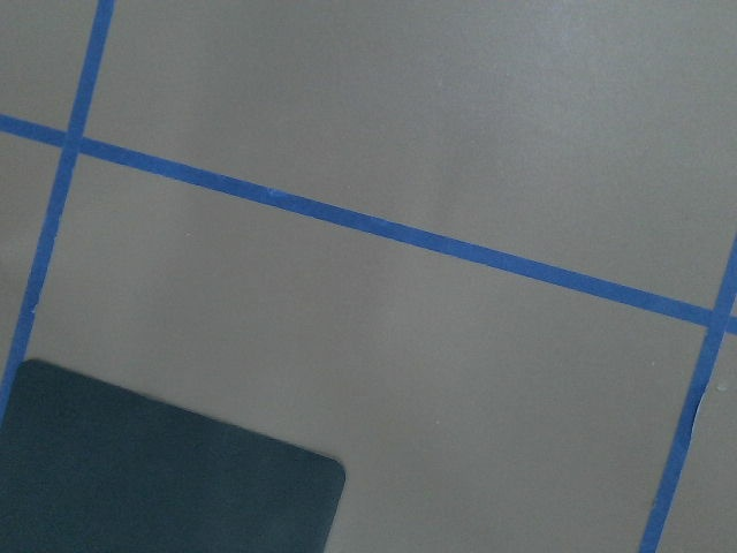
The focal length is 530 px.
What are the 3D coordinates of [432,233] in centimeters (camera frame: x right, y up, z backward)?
(3.7, 2.4, -31.1)

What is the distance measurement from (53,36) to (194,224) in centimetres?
14.1

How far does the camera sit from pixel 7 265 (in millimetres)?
321

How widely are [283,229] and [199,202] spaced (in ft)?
0.173

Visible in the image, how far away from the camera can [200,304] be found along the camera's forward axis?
0.317 meters

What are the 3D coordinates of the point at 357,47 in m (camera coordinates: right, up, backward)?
(-0.007, 0.132, -0.310)

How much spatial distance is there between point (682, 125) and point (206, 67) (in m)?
0.278

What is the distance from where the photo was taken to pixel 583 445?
1.021ft

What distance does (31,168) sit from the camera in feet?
1.045

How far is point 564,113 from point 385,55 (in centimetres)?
10.9

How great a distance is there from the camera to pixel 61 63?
1.038 feet

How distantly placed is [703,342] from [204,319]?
29.2cm

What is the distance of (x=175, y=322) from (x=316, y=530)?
0.493ft

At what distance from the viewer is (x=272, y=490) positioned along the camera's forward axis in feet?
1.042

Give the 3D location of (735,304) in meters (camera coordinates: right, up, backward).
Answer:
(0.212, -0.017, -0.306)

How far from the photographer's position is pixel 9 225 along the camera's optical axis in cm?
32.0

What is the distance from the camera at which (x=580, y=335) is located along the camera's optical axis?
31.0 centimetres

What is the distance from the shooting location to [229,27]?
1.024 ft
